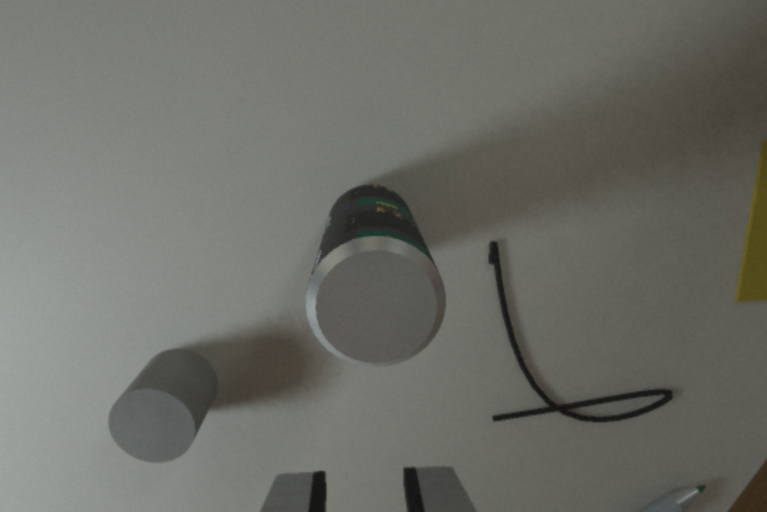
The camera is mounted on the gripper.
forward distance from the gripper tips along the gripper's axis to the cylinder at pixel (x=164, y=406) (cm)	18.2
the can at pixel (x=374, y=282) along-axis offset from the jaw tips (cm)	9.3
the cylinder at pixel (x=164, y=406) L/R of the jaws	left
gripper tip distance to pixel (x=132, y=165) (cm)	26.9
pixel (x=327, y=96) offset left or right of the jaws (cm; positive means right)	-1.6
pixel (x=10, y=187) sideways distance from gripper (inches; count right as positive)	-8.3
